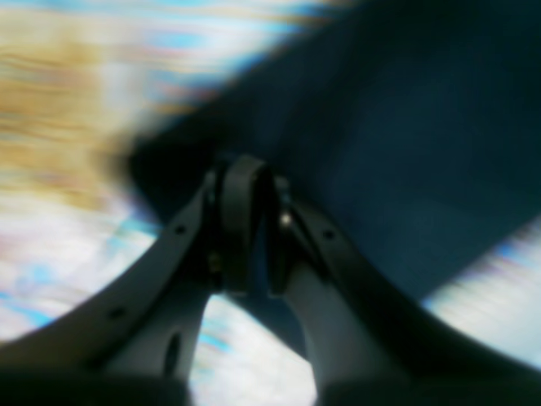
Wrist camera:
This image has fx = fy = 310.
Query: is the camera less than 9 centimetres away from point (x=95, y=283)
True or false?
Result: False
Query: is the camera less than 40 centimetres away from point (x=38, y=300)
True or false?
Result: True
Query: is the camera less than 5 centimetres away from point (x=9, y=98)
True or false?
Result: False
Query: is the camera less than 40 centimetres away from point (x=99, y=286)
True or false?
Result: True
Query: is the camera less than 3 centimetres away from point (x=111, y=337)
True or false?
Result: False
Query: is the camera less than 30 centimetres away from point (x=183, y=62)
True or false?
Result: True
